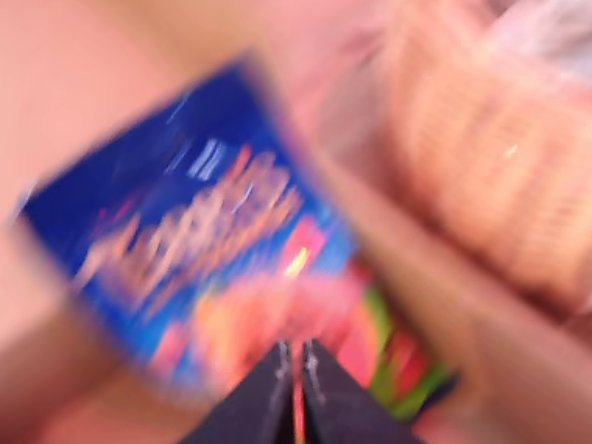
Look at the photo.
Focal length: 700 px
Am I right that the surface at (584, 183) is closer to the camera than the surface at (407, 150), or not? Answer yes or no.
yes

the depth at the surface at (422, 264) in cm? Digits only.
25.9

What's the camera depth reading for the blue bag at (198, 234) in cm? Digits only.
25.7

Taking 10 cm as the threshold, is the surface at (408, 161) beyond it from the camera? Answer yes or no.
yes

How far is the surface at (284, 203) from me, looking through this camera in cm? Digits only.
27.0

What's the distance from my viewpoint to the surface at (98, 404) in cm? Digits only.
28.7

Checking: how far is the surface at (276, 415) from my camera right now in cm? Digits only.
10.4

